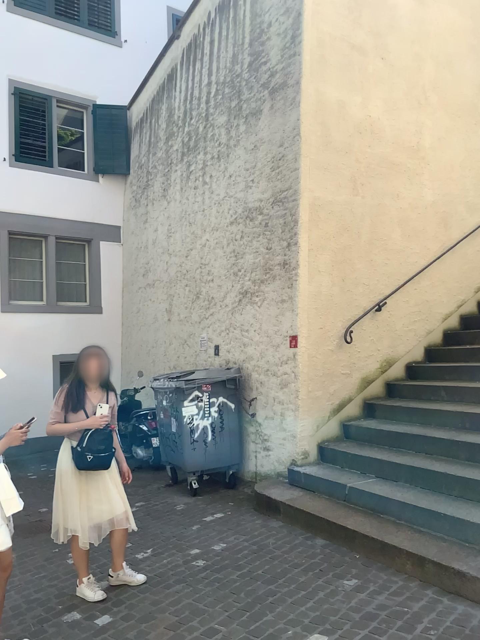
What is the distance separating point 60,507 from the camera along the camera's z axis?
339cm

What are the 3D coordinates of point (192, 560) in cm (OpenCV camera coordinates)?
(-35, 175, 385)

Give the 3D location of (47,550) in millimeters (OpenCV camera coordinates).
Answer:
(-1602, 1920, 4422)

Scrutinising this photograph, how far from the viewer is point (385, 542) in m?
3.57

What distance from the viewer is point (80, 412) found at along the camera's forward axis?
3.51 meters

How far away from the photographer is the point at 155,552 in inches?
160

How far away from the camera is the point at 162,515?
16.3 feet

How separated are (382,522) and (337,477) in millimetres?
784

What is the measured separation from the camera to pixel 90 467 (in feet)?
11.8

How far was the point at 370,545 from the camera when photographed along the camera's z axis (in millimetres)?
3736

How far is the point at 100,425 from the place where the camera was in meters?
3.58

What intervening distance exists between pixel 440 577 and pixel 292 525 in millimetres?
1403

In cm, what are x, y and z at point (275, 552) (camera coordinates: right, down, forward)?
(24, 168, 383)

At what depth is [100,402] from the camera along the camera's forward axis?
11.7 feet
